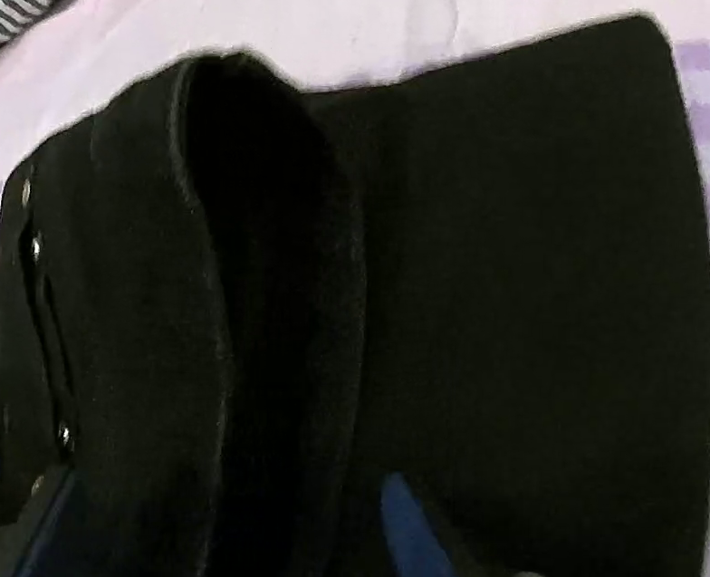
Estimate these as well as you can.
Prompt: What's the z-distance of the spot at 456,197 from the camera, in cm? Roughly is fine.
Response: 15

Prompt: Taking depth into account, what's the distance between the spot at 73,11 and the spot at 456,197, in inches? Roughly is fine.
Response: 17

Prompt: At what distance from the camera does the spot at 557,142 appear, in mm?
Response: 143

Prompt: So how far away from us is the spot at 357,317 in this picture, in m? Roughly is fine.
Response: 0.15

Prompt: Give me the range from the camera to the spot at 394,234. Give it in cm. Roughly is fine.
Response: 16

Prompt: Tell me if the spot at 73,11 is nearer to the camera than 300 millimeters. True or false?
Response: false

